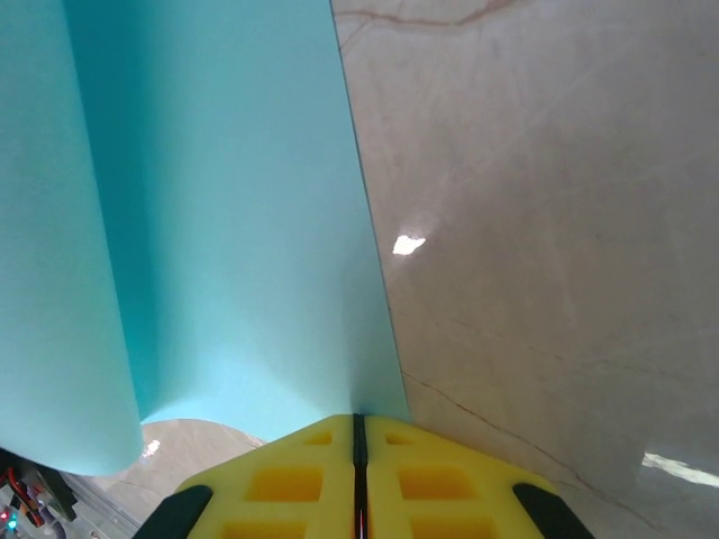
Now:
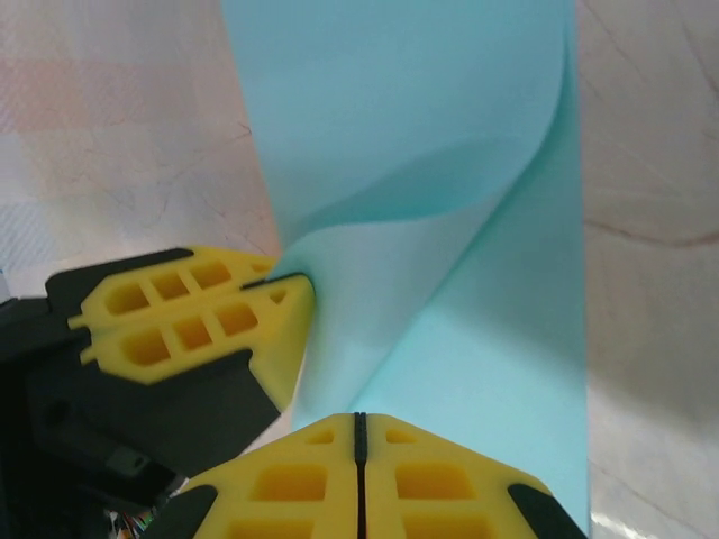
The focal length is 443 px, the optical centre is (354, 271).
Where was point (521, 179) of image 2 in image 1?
out of view
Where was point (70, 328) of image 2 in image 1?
out of view
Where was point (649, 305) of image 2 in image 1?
[441, 138]
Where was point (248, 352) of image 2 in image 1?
out of view
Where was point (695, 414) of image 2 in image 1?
[513, 294]
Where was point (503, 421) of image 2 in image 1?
[312, 336]
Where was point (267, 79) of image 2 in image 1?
out of view
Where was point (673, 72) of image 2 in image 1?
out of view
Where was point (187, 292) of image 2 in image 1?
out of view
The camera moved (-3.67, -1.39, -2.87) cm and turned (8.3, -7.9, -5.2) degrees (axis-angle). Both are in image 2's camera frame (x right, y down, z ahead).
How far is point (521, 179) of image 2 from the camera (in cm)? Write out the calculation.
Same point in image 1: out of view, so can't triangulate
Depth ~ 9.2 cm
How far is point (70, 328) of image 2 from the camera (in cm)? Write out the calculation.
Same point in image 1: out of view, so can't triangulate
Depth ~ 10.8 cm
